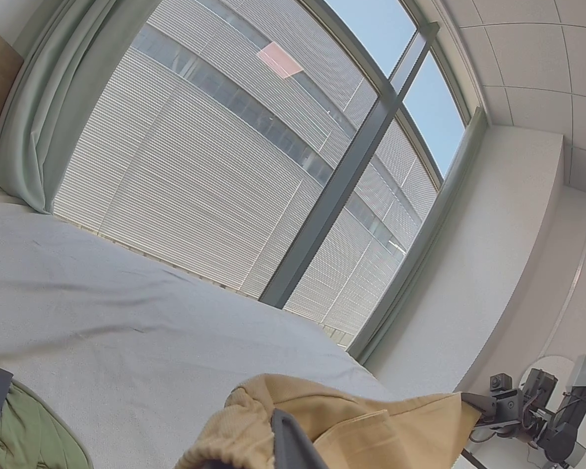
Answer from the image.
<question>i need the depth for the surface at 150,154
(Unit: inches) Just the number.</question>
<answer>40.6</answer>
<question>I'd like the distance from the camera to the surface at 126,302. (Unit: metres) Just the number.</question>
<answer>0.554</answer>
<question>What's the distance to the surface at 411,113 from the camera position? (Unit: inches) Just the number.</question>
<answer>74.8</answer>
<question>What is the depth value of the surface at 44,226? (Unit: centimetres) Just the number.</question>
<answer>62.3</answer>
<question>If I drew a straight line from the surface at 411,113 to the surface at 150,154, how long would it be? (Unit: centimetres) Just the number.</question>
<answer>186.7</answer>
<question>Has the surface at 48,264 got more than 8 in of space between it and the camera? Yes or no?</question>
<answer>Yes.</answer>
